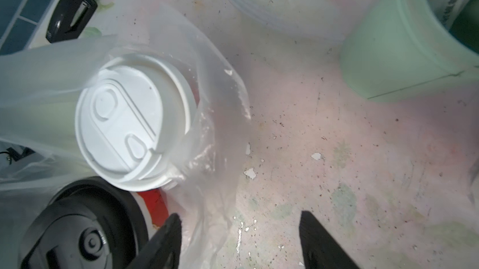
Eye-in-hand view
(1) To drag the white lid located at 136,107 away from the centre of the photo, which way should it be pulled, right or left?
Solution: left
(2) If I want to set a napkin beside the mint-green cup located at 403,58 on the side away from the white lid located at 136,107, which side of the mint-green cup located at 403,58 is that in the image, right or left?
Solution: right
